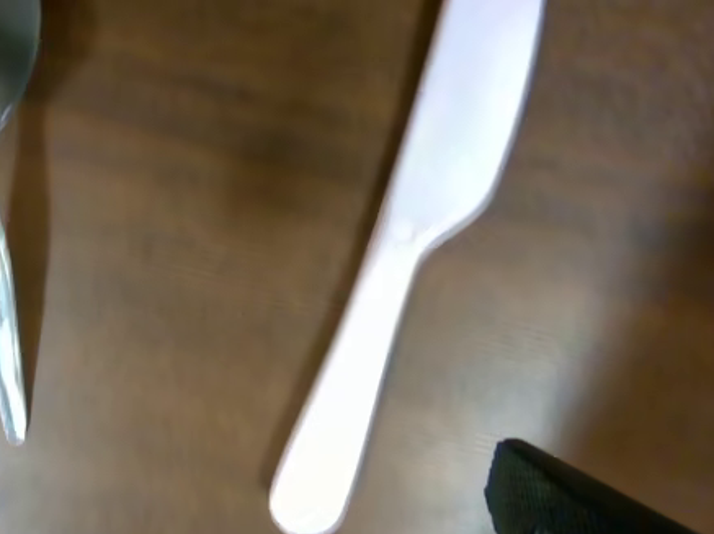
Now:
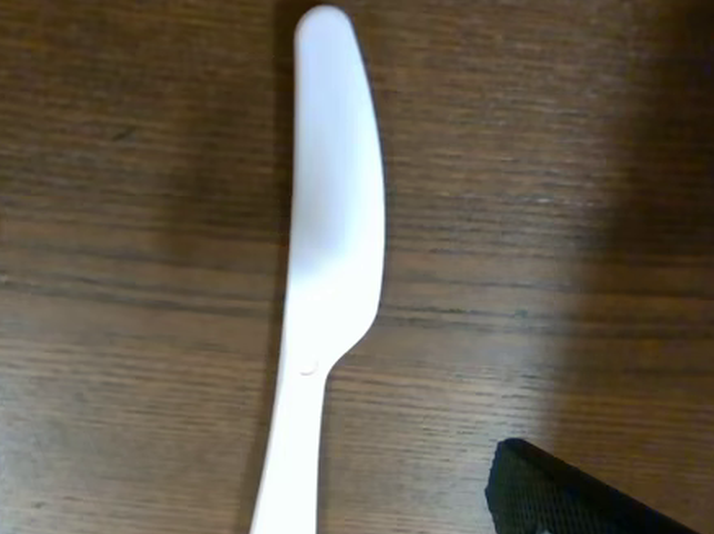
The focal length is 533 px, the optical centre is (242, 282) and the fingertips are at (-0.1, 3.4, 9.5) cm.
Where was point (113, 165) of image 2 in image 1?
out of view
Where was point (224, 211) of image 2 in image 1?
[352, 50]
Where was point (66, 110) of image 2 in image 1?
out of view
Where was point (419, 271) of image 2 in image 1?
[544, 155]
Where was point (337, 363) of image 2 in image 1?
[432, 246]
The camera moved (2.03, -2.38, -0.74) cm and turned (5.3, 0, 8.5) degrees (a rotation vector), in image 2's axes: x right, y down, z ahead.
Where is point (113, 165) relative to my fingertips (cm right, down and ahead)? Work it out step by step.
In image 1: out of view, so can't triangulate
Depth by eye ≈ 12.2 cm
Right of the camera = (x - centre x) × depth / focal length = (113 - 242) × 12.2 / 533 = -3.0 cm
Down from the camera = (y - centre y) × depth / focal length = (165 - 282) × 12.2 / 533 = -2.7 cm
Offset = (right, down, depth) - fingertips = (-3.0, -2.7, 12.2) - (-0.1, 3.4, 9.5) = (-2.9, -6.1, 2.7) cm
Would the fingertips close on that exact spot? no
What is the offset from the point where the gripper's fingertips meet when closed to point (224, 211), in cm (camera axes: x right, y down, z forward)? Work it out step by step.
In image 1: (352, 50)
Lens distortion: small
Without the rotation = (352, 50) rotated by (-5.3, 0, -8.5) degrees = (317, 93)
Parallax in y = 93 - 211 = -118 px
Pixels from centre = 93 - 282 = -189 px
Depth = (focal length × move down - pixels from centre × move ahead) / parallax = (533 × (-2.38) - (-189) × (-0.74)) / (-118) = (-1268.54 - 139.86) / (-118) = -1408.4 / (-118) = 11.9 cm
Right of the camera = (x - centre x) × depth / focal length = (224 - 242) × 11.9 / 533 = -0.4 cm
Down from the camera = (y - centre y) × depth / focal length = (211 - 282) × 11.9 / 533 = -1.6 cm
Offset = (right, down, depth) - fingertips = (-0.4, -1.6, 11.9) - (-0.1, 3.4, 9.5) = (-0.3, -5.0, 2.4) cm
Would the fingertips close on that exact spot? no
